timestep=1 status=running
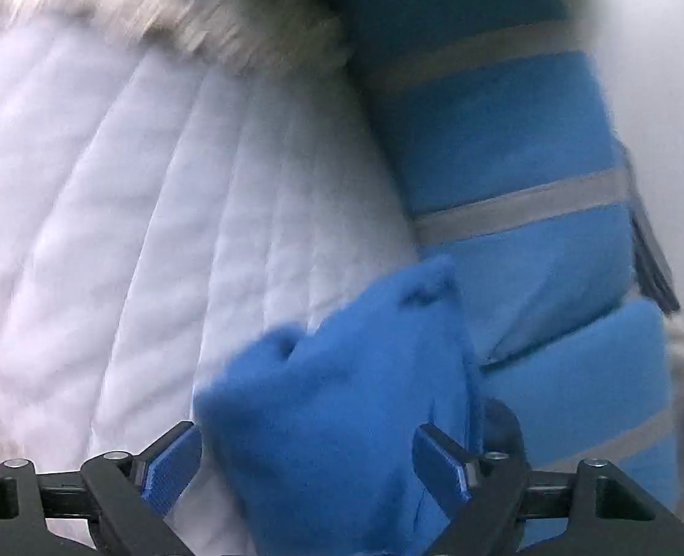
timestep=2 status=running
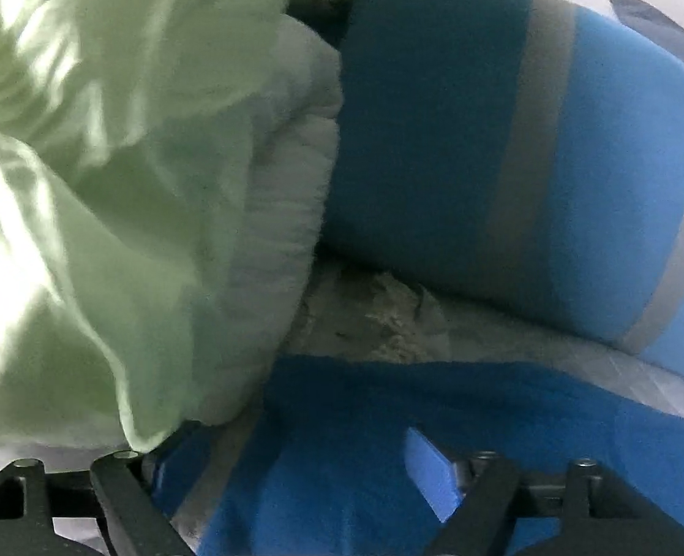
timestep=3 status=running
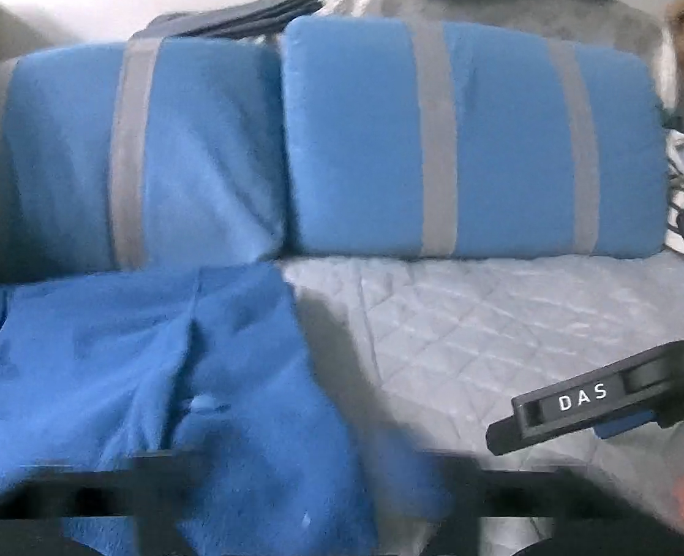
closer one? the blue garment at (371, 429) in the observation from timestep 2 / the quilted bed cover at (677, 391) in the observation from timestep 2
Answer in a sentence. The blue garment is closer to the camera.
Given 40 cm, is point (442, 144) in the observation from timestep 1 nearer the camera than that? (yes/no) No.
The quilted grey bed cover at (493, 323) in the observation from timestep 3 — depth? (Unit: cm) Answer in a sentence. That's 43 cm.
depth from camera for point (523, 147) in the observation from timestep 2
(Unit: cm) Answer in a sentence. It's roughly 35 cm from the lens.
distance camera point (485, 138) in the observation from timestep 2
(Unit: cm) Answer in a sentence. Point (485, 138) in the observation from timestep 2 sits about 36 cm away.
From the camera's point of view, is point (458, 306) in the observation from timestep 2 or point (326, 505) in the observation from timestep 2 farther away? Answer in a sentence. My answer is point (458, 306) in the observation from timestep 2.
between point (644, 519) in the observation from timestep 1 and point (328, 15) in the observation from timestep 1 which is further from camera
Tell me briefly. Point (328, 15) in the observation from timestep 1.
